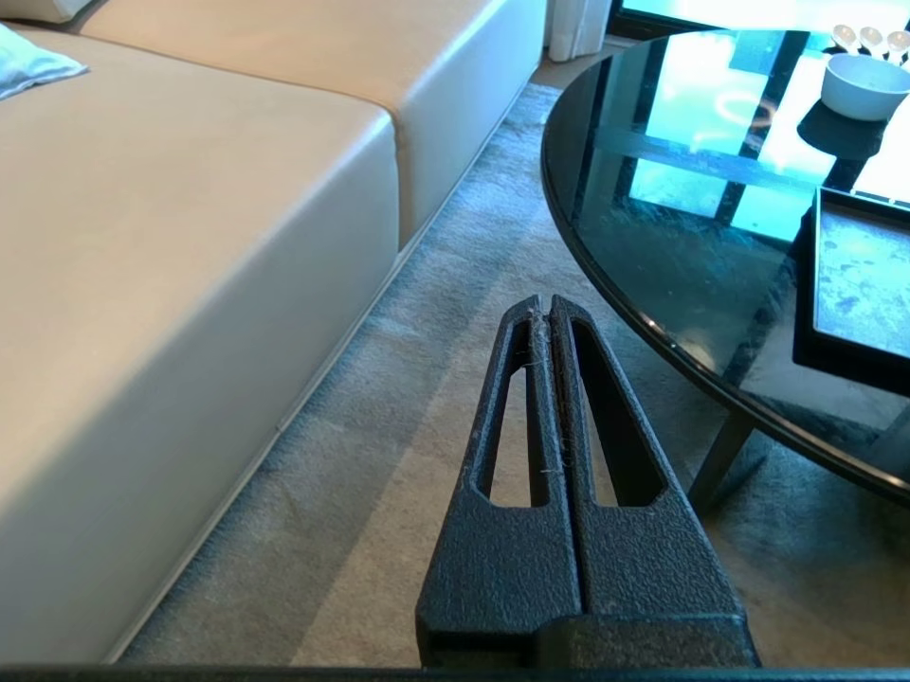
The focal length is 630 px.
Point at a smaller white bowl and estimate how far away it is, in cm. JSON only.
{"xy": [869, 83], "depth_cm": 85.5}
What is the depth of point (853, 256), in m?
0.600
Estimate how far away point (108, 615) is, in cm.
56.3
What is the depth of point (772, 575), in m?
0.838
